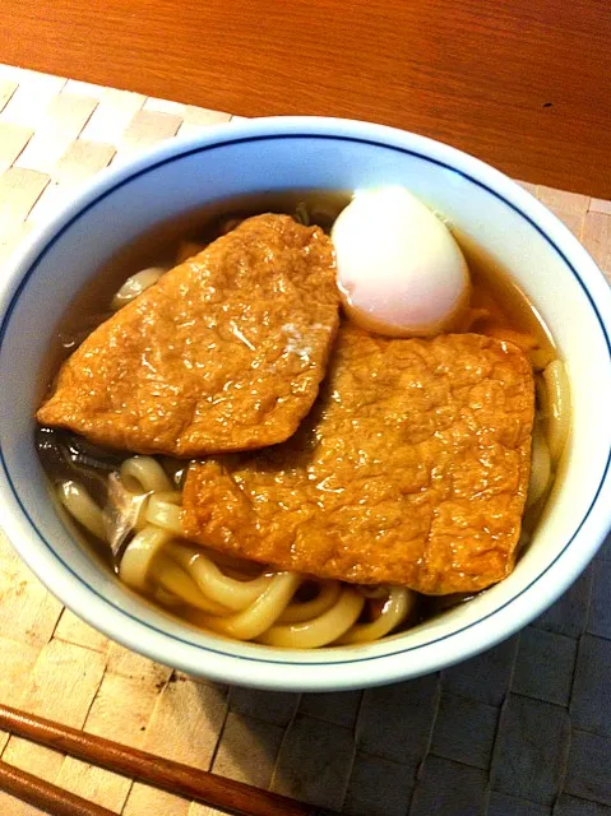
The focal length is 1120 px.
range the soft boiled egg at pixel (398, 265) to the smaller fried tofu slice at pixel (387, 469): 3 inches
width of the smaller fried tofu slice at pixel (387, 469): 4 inches
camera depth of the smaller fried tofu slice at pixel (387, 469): 12 inches
